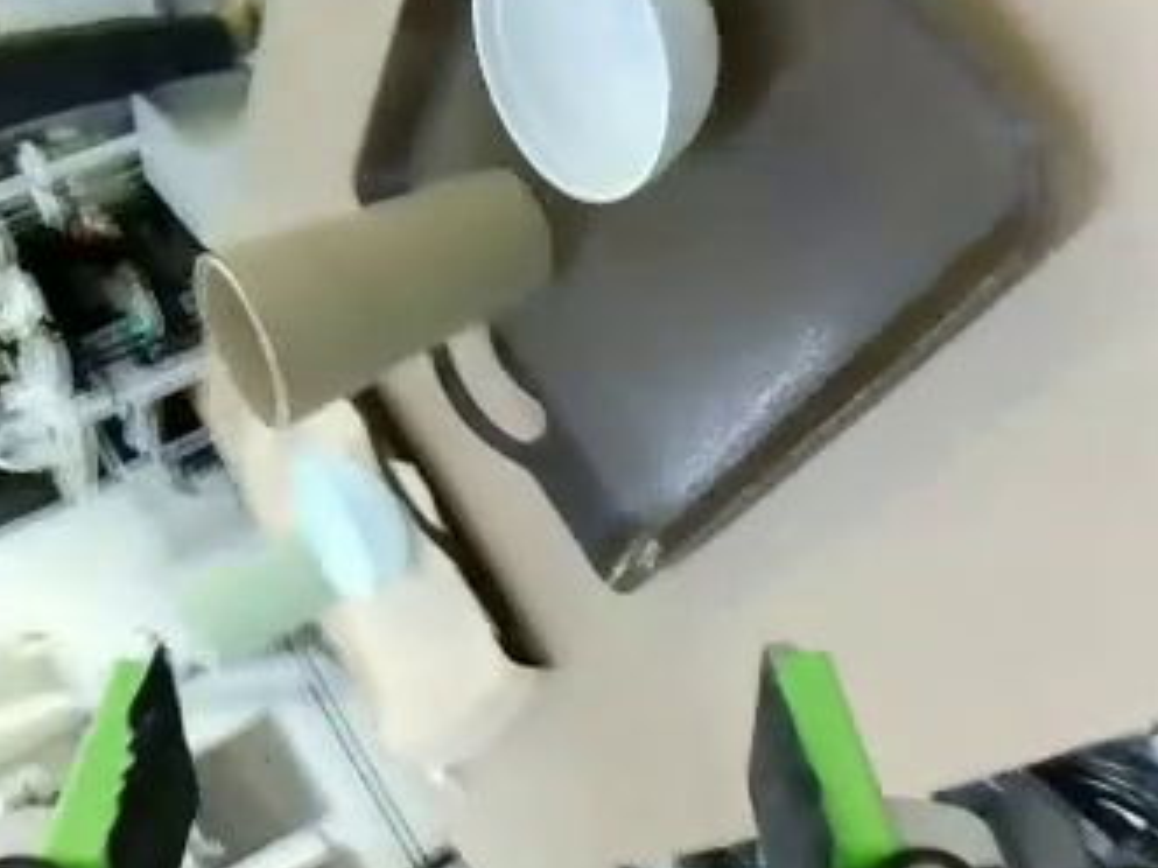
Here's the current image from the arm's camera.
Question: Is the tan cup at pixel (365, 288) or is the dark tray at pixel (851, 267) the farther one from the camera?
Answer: The tan cup is farther.

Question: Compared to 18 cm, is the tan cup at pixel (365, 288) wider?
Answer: No.

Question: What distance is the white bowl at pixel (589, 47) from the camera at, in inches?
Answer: Approximately 20 in.

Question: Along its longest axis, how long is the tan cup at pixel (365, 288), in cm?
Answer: My estimate is 18 cm.

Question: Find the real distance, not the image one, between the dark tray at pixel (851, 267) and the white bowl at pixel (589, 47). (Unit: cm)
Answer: I get 14 cm.

